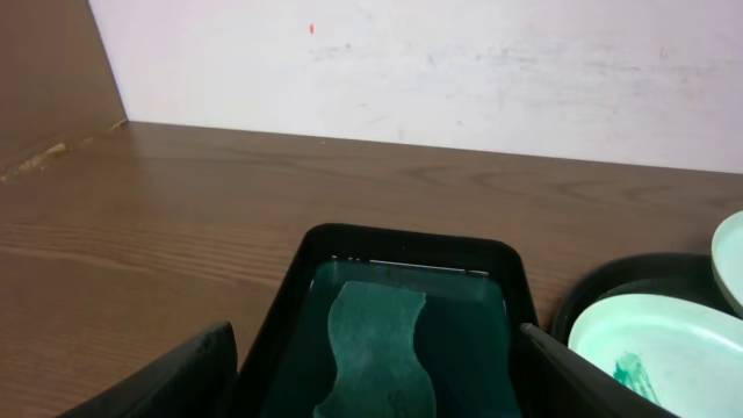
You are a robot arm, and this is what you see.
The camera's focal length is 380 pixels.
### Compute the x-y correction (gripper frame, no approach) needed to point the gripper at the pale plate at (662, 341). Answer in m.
0.222 meters to the right, 0.145 meters down.

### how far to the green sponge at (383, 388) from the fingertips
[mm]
151 millimeters.

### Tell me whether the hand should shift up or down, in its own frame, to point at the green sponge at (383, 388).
Down.

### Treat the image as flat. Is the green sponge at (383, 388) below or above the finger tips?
Below.

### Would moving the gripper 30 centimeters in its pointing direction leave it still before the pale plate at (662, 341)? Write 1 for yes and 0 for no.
0

